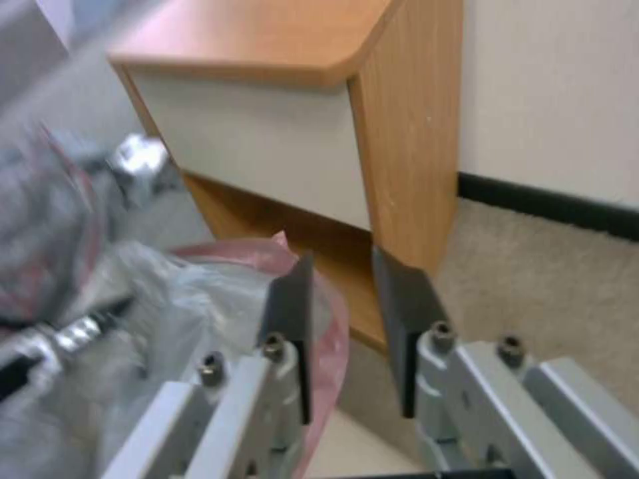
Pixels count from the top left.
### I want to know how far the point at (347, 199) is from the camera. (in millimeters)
387 millimeters.

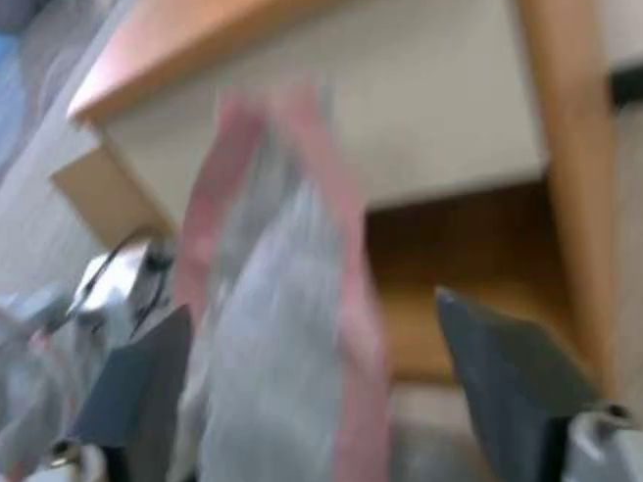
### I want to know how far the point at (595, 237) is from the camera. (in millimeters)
412 millimeters.

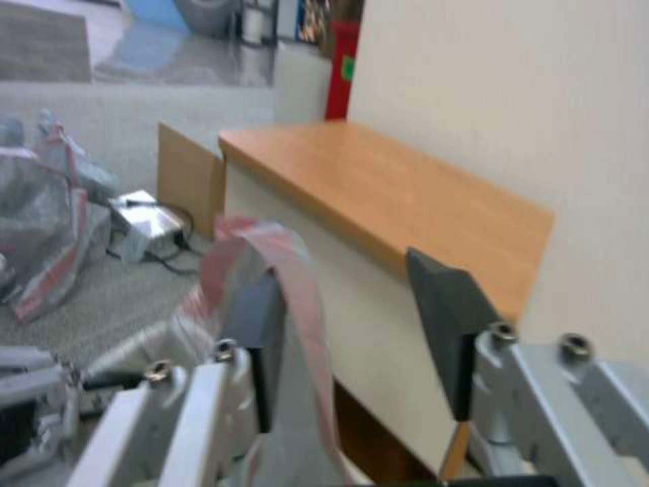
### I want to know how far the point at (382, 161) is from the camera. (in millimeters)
536 millimeters.

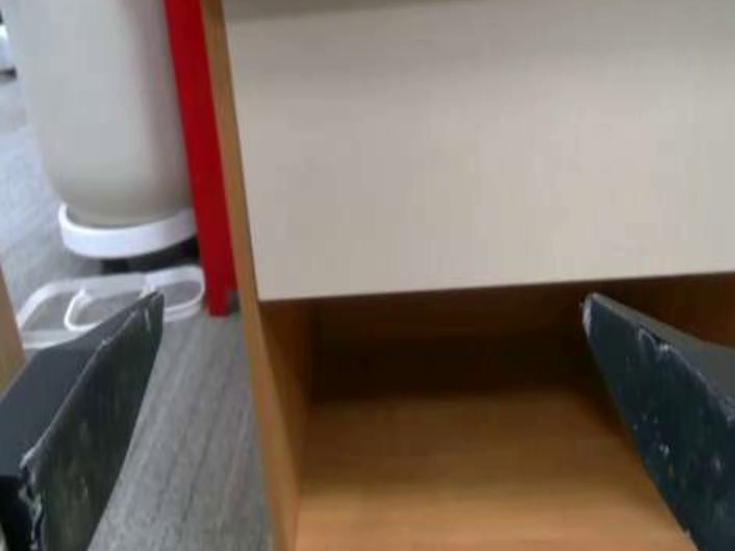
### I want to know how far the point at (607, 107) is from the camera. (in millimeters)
296 millimeters.

